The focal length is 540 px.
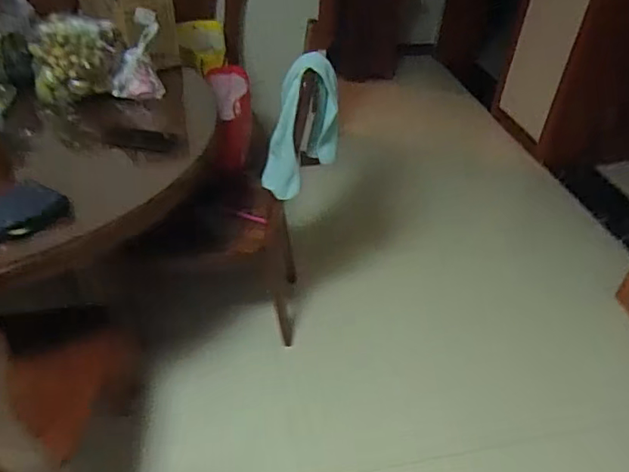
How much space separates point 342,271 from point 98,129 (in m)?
1.07

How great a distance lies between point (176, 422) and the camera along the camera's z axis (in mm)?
1786

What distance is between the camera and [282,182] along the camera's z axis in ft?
4.69

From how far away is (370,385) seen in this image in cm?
207.0

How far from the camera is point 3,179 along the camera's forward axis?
1231 millimetres

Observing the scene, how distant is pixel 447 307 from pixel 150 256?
4.204 feet

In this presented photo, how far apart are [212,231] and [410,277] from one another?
0.92m

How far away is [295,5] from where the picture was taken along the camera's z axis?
2313 millimetres

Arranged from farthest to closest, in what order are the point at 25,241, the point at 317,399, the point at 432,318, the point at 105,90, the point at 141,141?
the point at 432,318 > the point at 317,399 > the point at 141,141 > the point at 105,90 > the point at 25,241

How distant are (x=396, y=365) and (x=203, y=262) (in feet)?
2.98

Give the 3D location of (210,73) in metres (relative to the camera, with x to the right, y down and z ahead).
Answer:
(-0.363, -0.566, 1.888)

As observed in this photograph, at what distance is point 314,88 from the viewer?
51.11 inches

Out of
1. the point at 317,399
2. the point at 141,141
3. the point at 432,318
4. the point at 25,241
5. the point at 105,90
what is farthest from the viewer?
the point at 432,318

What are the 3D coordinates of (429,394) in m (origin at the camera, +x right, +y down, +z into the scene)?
(0.480, 0.659, 2.243)

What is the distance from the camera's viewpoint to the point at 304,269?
86.84 inches

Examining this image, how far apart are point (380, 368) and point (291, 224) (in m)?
0.67

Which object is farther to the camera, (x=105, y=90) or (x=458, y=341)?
(x=458, y=341)

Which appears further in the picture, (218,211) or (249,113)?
(249,113)

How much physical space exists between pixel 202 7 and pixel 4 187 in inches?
52.80

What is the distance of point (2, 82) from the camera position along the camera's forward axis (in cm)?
142.6

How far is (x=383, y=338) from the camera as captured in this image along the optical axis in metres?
2.17

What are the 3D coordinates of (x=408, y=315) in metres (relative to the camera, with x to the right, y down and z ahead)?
(0.393, 0.333, 2.251)

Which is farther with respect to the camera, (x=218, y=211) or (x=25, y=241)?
(x=218, y=211)
